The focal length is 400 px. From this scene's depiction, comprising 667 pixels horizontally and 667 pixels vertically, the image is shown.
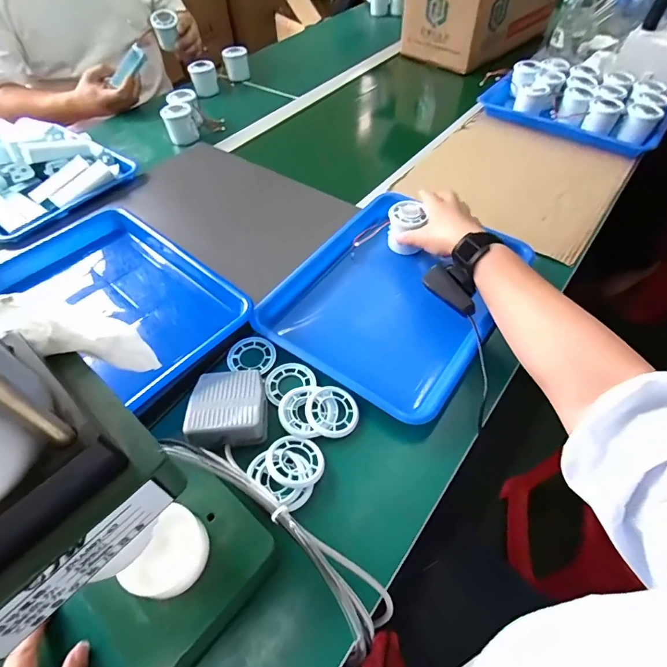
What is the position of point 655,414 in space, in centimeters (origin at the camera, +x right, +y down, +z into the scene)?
(23.1, 5.8, 29.0)

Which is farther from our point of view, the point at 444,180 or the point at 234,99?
the point at 234,99

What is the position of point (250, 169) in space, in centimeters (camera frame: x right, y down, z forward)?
(-14.7, -29.1, 71.3)

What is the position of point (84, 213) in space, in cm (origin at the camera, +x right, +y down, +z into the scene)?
(-41.3, -19.9, 67.0)

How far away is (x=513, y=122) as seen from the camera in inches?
31.83

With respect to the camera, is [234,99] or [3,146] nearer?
[3,146]

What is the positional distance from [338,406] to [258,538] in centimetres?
15.7

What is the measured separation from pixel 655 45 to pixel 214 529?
3.970 feet

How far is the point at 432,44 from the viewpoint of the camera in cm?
101.1

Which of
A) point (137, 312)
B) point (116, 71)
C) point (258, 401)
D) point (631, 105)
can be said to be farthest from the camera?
point (116, 71)

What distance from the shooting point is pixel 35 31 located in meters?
0.94

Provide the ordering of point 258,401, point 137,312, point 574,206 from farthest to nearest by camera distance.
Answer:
point 574,206
point 137,312
point 258,401

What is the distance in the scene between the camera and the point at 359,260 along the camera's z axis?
1.956ft

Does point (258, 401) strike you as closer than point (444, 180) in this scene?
Yes

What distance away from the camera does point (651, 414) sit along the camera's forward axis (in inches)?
11.46

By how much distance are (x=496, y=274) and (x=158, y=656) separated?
437mm

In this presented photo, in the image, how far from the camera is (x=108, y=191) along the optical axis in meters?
0.69

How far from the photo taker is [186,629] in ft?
0.95

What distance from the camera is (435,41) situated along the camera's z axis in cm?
99.9

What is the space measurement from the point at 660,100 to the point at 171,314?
3.157ft

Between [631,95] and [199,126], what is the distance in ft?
2.85

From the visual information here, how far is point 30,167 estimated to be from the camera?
0.67m

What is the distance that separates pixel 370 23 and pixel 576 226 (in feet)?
3.74
